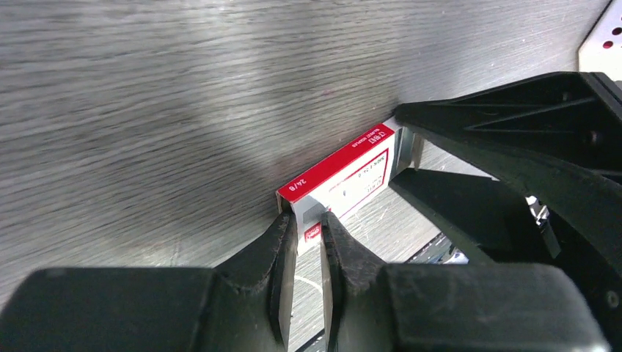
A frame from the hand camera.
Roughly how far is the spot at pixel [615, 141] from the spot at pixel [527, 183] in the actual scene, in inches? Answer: 1.3 inches
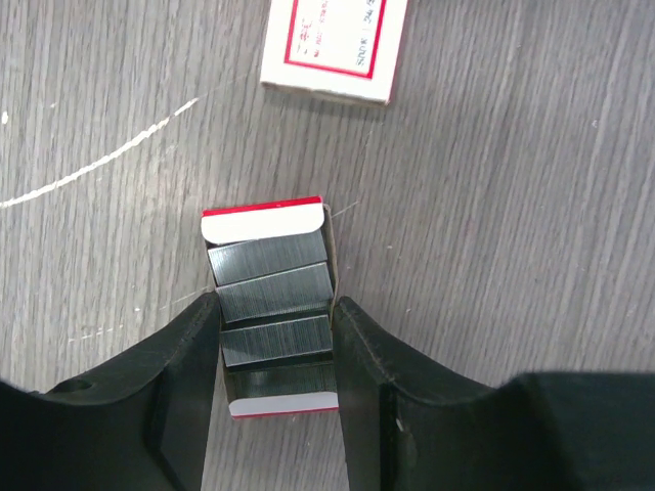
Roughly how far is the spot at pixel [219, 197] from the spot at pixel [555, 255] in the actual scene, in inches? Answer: 4.6 inches
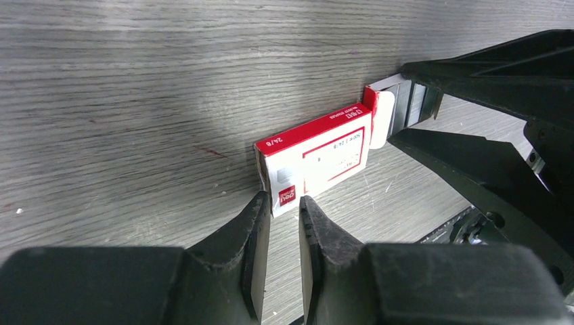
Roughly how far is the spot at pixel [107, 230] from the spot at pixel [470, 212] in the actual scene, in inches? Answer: 19.1 inches
